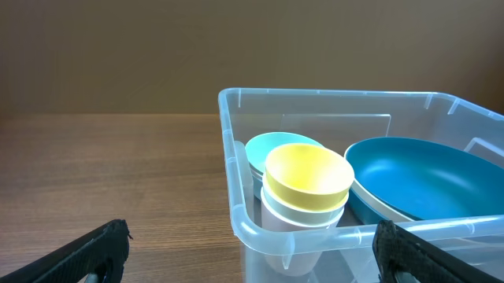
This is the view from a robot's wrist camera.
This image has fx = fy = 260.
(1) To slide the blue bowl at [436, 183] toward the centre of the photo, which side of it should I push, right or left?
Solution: right
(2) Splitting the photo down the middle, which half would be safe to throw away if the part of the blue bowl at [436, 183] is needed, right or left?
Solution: left
